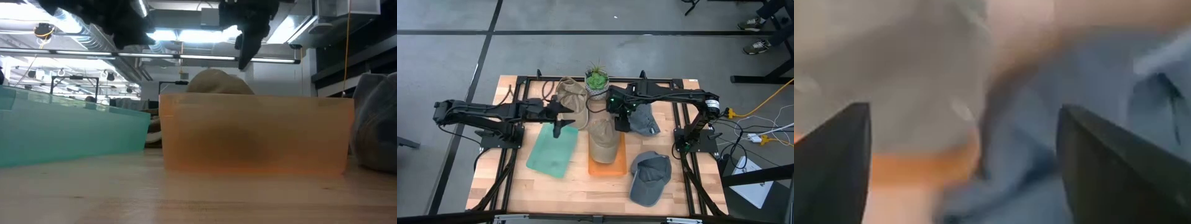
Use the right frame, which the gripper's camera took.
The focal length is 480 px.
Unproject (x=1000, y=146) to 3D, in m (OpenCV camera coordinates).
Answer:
(0.003, 0.016, 0.245)

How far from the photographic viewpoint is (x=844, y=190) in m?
0.08

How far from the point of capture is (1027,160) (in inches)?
9.99

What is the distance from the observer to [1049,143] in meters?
0.24

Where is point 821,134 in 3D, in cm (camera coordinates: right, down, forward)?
(-3.1, 0.4, 8.4)

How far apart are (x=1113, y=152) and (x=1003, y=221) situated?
0.18m

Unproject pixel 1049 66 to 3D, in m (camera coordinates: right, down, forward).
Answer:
(0.027, -0.023, 0.238)

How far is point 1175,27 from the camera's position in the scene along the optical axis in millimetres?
294

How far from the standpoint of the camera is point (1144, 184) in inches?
3.05

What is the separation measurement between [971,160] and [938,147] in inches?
0.69

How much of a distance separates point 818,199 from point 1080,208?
53 mm

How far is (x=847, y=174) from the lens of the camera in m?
0.08

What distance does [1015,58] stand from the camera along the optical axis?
287 millimetres

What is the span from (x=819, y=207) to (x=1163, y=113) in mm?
257

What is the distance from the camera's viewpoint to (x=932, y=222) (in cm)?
30.2

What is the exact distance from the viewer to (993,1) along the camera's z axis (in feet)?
0.92
